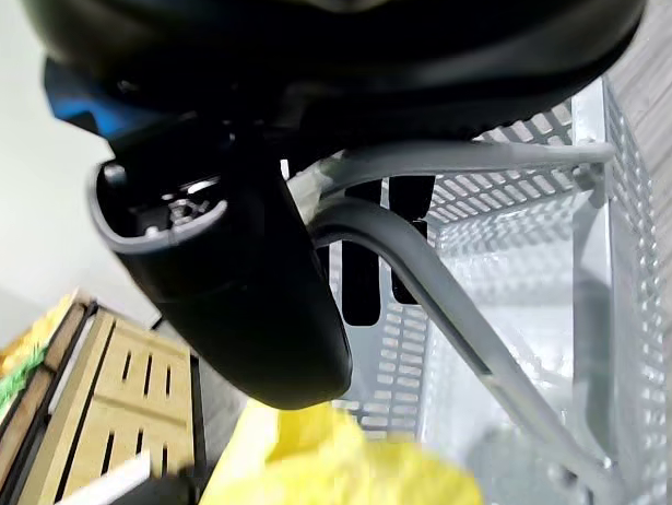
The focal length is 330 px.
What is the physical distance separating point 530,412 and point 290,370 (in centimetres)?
7.2

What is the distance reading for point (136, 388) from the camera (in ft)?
3.961

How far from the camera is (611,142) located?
19.4 cm

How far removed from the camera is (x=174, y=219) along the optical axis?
51 mm

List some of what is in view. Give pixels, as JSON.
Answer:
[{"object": "handle", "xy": [422, 283]}]

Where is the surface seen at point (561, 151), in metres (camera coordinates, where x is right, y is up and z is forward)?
(0.106, 0.048, 0.157)

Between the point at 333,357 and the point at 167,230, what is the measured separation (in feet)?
0.134

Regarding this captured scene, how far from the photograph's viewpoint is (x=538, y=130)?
0.774 feet

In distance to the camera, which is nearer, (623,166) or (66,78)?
(66,78)

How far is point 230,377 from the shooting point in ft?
0.220

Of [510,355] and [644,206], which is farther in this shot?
[644,206]

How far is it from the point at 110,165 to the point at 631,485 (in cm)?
24.3

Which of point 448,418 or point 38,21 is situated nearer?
point 38,21

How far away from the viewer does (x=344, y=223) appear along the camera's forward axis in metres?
0.081

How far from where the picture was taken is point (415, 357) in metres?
0.377

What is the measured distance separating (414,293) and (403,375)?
318 mm

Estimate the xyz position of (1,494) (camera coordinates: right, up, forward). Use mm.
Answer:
(-705, -511, 651)

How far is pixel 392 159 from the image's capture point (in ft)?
0.254
